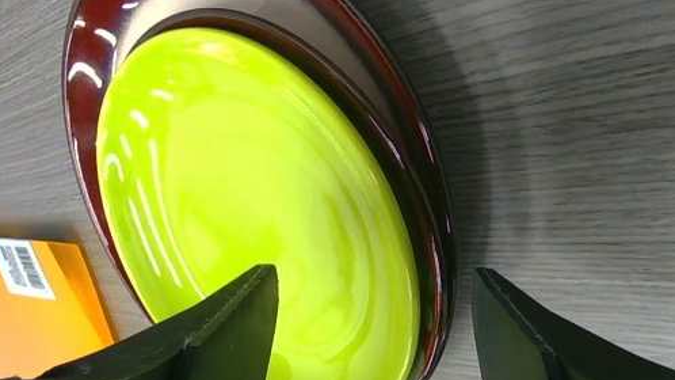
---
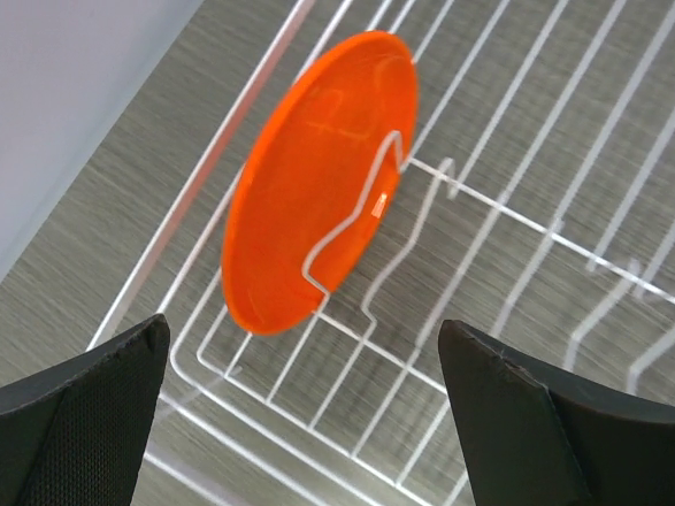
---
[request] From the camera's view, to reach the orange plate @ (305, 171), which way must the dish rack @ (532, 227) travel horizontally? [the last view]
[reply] left
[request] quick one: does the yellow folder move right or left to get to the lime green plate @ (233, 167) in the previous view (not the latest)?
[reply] right
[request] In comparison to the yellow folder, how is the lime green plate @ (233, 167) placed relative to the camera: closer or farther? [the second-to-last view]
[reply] closer
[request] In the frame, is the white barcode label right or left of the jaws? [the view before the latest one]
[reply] left
